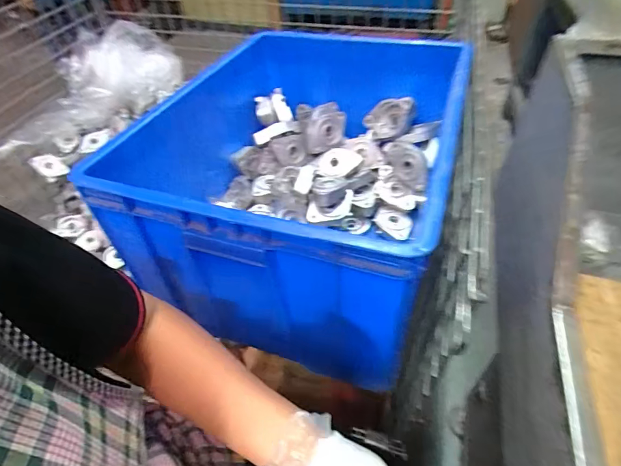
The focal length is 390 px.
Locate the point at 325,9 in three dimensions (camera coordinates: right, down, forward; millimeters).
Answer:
(43, -639, 1104)

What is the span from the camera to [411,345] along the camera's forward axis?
17.38 inches

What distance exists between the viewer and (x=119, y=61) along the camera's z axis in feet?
3.897

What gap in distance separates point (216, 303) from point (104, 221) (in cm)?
17.6

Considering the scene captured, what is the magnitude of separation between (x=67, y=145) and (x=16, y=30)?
0.359 metres

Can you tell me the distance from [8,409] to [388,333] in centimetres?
34.5

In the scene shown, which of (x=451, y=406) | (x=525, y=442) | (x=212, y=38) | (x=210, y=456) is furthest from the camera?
(x=212, y=38)

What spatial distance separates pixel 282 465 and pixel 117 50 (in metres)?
1.300

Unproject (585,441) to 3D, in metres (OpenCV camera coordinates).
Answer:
(0.183, 0.139, 0.257)

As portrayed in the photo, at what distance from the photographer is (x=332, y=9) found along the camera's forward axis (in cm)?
111.6

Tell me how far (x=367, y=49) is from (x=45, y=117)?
0.956m

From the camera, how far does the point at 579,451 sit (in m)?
0.254

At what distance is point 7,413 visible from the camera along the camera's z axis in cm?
18.8

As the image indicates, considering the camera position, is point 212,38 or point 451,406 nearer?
point 451,406

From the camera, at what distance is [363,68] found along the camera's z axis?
0.765 metres

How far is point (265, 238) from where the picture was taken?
393mm

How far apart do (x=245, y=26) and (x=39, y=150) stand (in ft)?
2.358

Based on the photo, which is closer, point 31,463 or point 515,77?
point 31,463

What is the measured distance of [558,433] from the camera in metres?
0.281

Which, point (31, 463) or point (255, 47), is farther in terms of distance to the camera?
point (255, 47)

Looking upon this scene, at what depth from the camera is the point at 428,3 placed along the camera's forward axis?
3.745 ft

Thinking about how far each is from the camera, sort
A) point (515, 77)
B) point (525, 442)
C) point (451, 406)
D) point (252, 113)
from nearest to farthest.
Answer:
point (525, 442) < point (252, 113) < point (451, 406) < point (515, 77)

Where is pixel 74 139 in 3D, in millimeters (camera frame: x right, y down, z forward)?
(-704, -279, 1149)
